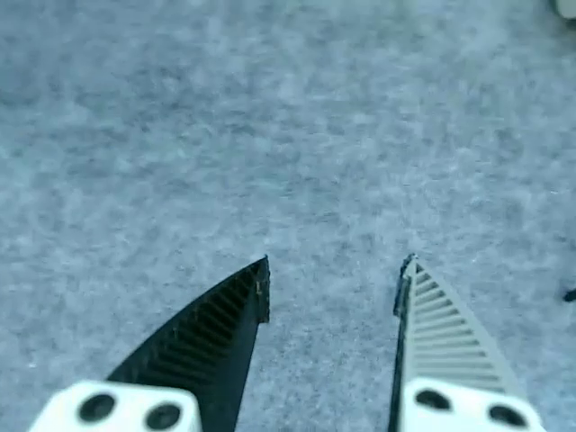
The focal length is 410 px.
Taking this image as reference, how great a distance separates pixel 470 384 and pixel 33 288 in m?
0.159

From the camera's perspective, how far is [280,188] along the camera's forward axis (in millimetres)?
148

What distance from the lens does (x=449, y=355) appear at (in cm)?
8.8

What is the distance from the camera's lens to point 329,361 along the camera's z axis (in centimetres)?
16.5

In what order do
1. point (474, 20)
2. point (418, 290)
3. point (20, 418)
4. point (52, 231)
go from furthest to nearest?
point (20, 418)
point (52, 231)
point (474, 20)
point (418, 290)

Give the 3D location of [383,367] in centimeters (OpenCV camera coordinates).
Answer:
(3.9, 6.1, 16.4)

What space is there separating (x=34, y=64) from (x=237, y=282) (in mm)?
105

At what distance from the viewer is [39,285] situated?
0.161m

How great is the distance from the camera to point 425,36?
0.134 m

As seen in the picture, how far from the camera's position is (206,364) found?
0.292 feet

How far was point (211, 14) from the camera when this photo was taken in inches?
5.30

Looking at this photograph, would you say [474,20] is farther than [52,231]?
No

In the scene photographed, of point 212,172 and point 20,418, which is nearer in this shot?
point 212,172

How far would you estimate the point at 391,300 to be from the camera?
0.157m

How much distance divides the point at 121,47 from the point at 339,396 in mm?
156

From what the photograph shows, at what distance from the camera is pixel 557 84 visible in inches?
5.35

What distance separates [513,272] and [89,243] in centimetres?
16.0

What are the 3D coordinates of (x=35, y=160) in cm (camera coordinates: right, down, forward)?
(-9.2, -2.0, 14.9)

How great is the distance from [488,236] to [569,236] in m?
0.029

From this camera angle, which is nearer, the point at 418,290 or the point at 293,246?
the point at 418,290

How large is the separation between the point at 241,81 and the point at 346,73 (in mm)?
36

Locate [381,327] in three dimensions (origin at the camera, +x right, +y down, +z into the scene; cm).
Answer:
(3.7, 4.3, 16.0)

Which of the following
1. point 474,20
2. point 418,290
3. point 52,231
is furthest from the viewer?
point 52,231
